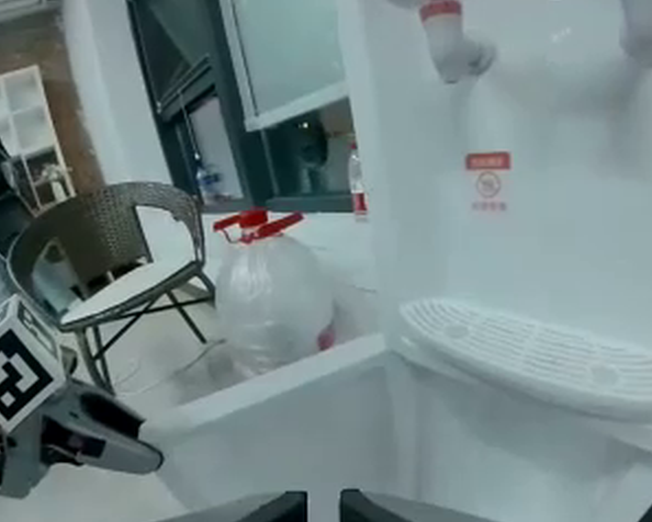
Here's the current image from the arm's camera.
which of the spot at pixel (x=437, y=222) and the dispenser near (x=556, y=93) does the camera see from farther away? spot at pixel (x=437, y=222)
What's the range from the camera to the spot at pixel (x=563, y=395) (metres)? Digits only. 0.179
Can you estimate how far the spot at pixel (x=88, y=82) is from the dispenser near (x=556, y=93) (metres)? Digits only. 2.830
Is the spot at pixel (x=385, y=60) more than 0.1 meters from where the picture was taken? yes
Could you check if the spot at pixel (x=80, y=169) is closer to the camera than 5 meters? yes
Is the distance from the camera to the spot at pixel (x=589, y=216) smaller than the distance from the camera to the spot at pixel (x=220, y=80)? yes
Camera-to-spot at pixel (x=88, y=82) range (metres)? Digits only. 1.998
